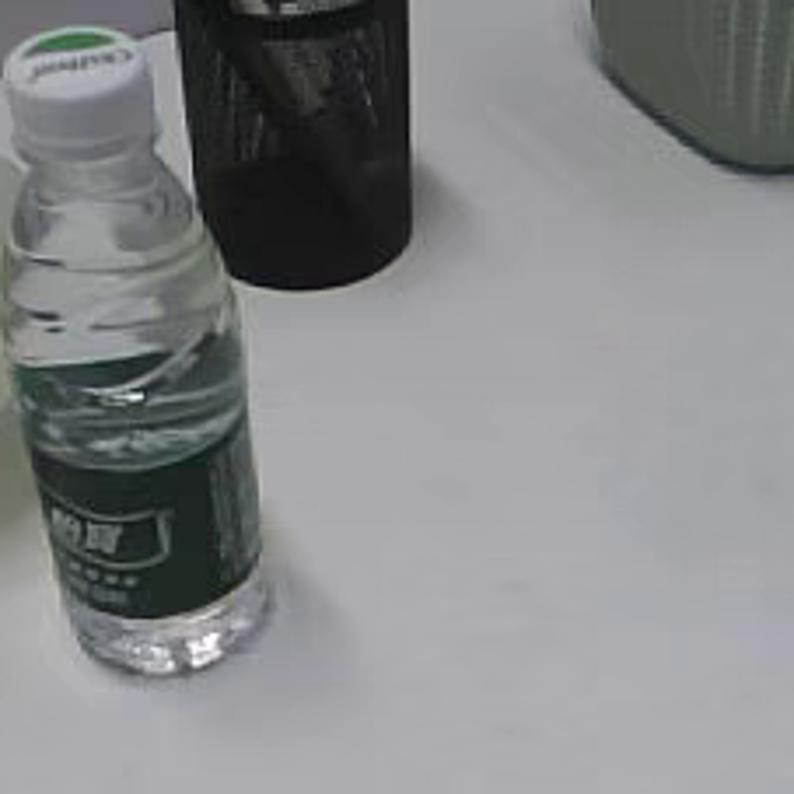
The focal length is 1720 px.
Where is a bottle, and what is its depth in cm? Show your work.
Position in the image: (120, 334)
Edge pixels: (11, 373), (237, 328)
Apparent span = sqrt((237 - 11)^2 + (373 - 328)^2) = 230 px
Real span ≈ 5.6 cm
Depth = focal length * real span / apparent span = 1720 * 5.6 / 230 = 41.9 cm
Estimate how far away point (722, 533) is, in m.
0.52
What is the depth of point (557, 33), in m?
0.73
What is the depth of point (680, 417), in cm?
55.3
